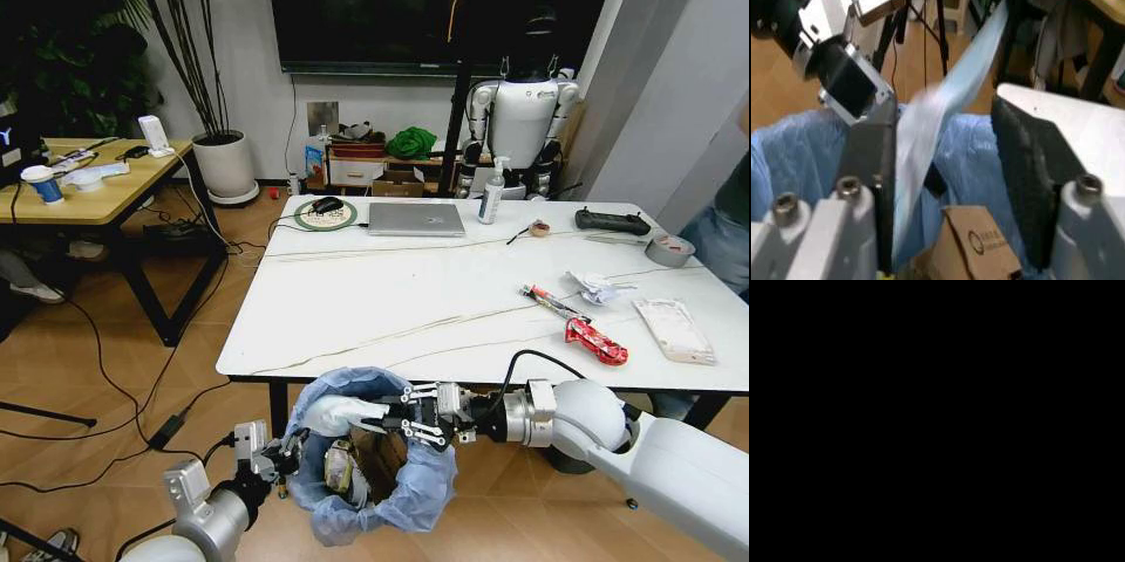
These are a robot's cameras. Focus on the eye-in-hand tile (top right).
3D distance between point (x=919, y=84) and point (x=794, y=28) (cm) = 174
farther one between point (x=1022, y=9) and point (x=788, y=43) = point (x=1022, y=9)
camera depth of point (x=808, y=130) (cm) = 23
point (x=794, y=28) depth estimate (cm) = 24
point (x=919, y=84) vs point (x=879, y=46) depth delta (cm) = 92
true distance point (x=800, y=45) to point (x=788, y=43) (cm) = 2
